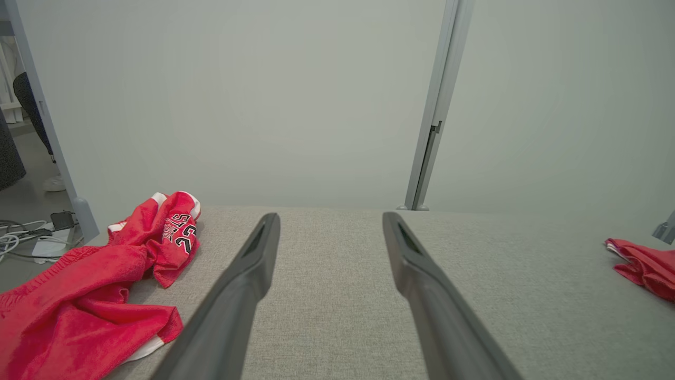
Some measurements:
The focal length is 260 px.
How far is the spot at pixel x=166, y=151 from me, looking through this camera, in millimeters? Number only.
686

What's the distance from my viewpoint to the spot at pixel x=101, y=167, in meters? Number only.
0.690

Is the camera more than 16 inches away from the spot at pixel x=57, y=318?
no

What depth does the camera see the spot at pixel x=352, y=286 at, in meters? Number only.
0.294

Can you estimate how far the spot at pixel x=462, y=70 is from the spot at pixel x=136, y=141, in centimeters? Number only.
86.9

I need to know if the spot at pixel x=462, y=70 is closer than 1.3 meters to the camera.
yes

